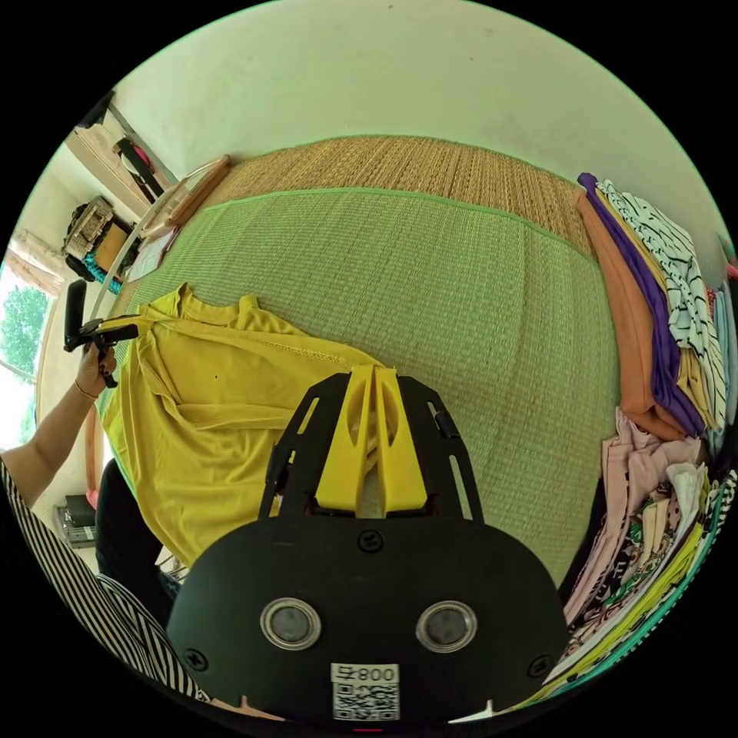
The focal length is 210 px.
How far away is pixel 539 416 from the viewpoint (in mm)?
235

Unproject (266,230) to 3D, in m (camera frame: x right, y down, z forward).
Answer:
(-0.246, -0.331, 0.396)

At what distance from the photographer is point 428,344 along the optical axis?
0.932 feet

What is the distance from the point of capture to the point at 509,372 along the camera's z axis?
9.90 inches

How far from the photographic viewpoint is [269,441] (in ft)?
0.89

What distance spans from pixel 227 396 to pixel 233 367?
1.93 inches

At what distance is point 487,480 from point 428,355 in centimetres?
17.9

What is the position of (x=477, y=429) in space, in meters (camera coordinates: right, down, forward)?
(0.130, 0.068, 0.245)

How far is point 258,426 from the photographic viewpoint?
0.28m

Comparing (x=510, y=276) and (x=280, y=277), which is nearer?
(x=510, y=276)

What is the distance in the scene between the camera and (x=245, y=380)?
304 mm

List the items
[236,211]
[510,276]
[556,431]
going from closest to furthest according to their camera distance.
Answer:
[556,431]
[510,276]
[236,211]

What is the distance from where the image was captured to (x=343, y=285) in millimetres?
329

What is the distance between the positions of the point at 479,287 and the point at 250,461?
16.71 inches

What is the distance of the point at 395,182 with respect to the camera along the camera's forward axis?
1.193 feet

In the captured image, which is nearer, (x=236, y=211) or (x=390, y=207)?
(x=390, y=207)

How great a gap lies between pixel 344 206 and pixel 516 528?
632 mm

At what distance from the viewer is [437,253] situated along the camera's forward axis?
313mm

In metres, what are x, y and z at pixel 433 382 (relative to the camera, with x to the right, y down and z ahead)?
(0.077, 0.010, 0.271)

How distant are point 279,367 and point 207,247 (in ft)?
1.63

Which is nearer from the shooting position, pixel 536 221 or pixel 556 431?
pixel 556 431

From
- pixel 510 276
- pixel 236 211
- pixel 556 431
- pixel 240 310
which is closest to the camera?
pixel 556 431

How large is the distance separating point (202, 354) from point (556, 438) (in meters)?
0.60
